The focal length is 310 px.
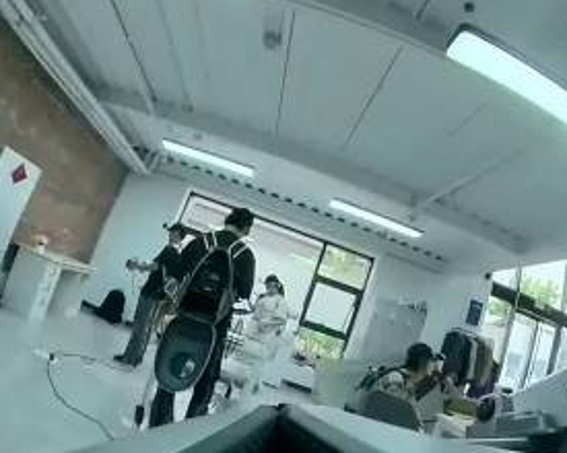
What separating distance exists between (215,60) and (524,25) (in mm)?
2471

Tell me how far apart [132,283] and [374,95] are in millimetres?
4636

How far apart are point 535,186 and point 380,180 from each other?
5.687ft

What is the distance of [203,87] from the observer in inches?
127.53

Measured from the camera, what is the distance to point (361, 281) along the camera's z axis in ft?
17.46

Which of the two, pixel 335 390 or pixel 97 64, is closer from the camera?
pixel 97 64

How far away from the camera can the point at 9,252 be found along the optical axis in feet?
10.23

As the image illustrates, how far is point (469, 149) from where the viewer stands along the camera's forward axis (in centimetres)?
268.6

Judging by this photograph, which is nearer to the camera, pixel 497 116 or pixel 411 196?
pixel 497 116

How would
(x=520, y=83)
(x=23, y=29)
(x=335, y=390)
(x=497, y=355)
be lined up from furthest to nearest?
(x=497, y=355) → (x=335, y=390) → (x=23, y=29) → (x=520, y=83)

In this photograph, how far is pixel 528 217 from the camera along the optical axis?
3.21m

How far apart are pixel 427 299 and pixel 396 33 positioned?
4.52m

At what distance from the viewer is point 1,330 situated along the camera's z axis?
2310mm

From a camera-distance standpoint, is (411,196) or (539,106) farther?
(411,196)

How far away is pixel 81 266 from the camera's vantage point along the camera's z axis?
396.8 centimetres

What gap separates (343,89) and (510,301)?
15.821 feet

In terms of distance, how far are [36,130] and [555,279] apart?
8.29m

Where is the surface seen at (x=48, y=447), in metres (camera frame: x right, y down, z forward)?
(-1.318, 1.212, 1.232)

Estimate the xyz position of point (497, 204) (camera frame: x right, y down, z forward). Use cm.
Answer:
(252.5, -29.4, 329.6)

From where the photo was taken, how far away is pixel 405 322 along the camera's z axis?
4.95 m

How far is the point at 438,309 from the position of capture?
497.0 centimetres

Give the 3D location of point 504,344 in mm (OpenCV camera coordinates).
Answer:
(3913, 2020, 4617)

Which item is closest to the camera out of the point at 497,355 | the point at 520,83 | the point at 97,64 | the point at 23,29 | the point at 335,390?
the point at 520,83
